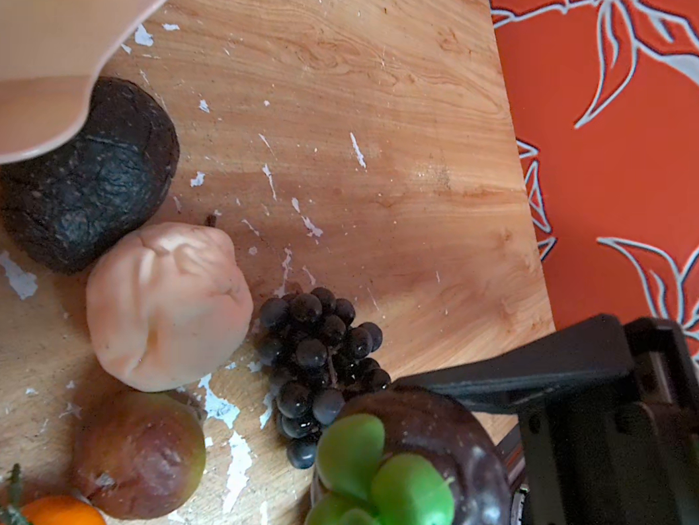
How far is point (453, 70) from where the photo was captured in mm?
542

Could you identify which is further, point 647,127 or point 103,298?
point 647,127

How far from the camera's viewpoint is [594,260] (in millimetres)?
682

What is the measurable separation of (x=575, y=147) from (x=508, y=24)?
21.3 cm

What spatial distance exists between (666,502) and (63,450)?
0.227 meters

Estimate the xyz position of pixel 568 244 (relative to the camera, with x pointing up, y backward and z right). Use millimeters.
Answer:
(24, -706, 349)

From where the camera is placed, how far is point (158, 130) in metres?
0.192

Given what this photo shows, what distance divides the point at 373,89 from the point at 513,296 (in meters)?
0.308

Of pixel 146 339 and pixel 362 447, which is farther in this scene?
pixel 146 339

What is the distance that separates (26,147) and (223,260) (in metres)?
0.080

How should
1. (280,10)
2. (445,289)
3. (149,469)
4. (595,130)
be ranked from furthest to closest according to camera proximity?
(595,130), (445,289), (280,10), (149,469)

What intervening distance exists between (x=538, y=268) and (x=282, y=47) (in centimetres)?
48.0

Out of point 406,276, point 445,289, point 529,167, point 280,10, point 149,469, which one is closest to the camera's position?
point 149,469

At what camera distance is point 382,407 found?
0.126 m

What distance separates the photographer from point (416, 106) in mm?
465

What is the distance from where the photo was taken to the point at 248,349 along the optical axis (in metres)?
0.265

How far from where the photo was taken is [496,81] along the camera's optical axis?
644mm

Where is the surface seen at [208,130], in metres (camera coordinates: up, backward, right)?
(0.073, -0.275, -0.084)

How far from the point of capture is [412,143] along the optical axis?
0.444 metres

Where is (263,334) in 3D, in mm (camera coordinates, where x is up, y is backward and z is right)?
(-43, -274, -53)

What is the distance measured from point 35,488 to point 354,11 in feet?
1.303

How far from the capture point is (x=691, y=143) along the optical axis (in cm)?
58.7

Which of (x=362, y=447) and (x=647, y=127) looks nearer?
(x=362, y=447)
